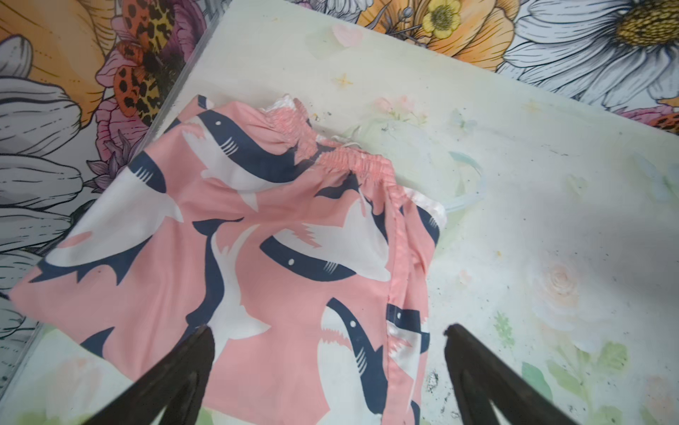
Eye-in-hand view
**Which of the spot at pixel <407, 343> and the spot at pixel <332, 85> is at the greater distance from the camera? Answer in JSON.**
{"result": "spot at pixel <332, 85>"}

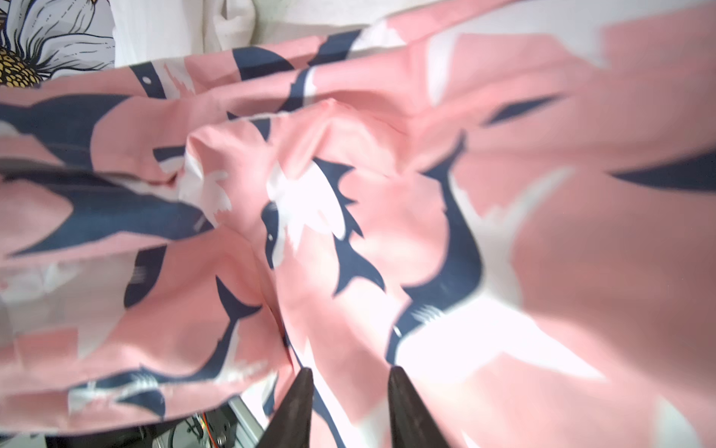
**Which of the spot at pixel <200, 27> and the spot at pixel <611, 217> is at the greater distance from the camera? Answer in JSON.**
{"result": "spot at pixel <200, 27>"}

